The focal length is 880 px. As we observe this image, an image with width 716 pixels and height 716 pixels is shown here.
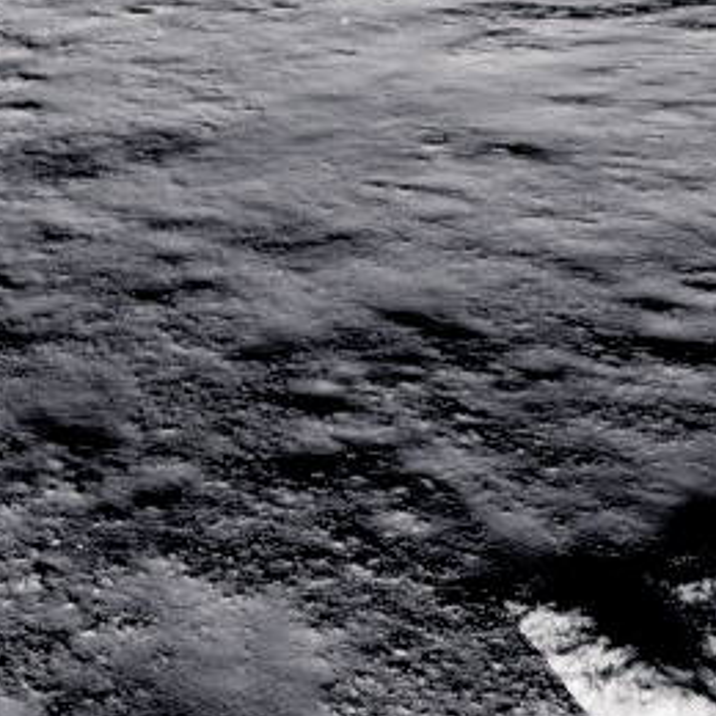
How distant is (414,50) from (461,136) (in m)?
5.02

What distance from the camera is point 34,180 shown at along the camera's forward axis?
1467 centimetres

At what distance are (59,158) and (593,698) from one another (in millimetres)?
13289

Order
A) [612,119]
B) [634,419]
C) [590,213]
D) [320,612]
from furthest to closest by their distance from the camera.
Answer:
[612,119], [590,213], [634,419], [320,612]

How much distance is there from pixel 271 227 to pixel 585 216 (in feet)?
13.7

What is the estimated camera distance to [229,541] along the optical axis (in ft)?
22.9

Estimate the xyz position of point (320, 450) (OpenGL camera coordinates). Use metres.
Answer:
(-0.38, -0.87, -8.11)

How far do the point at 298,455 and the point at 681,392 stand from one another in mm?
3679

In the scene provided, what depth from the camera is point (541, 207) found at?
12.9 meters

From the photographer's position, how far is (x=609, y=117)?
15839mm

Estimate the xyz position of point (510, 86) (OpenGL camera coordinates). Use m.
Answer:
(2.59, 4.83, -17.38)

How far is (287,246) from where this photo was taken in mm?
12086

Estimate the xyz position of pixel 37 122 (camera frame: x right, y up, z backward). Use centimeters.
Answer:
(-642, 464, -1717)

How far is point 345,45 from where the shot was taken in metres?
20.2

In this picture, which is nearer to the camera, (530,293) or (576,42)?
(530,293)

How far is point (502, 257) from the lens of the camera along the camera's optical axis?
11689 millimetres

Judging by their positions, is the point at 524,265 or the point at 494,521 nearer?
the point at 494,521

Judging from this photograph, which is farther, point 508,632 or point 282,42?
point 282,42

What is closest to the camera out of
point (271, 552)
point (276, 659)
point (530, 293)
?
point (276, 659)

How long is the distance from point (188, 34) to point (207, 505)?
1727 centimetres

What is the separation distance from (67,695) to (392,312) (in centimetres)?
605

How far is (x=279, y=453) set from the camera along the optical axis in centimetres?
807

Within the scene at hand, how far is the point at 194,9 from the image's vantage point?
23.7 m
